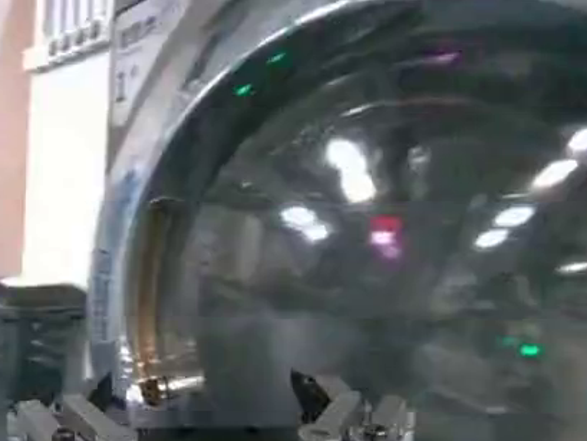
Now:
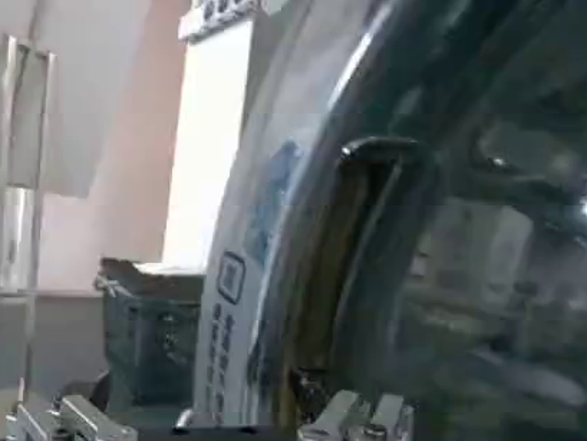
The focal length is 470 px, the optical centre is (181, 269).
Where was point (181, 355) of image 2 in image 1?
[48, 357]
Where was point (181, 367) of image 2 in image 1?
[49, 367]
